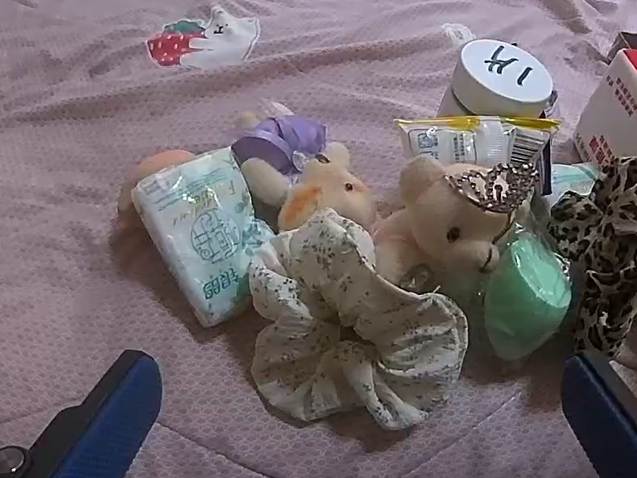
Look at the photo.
[request] Relative to the photo, should the floral cream scrunchie at <350, 338> be pushed down or up so it arrives at the leopard scrunchie at <612, 242>?
[reply] Up
[request] Which direction on screen, down or up, brings the floral cream scrunchie at <350, 338> to the crowned teddy bear at <451, 226>?
[reply] Up
[request] Which way, up or down in the image, would the floral cream scrunchie at <350, 338> have to slide to end up at the tissue pack at <202, 242>?
[reply] Up
[request] To reach the crowned teddy bear at <451, 226>, which way would the tissue pack at <202, 242> need to slide across the image, right or left?
[reply] Right
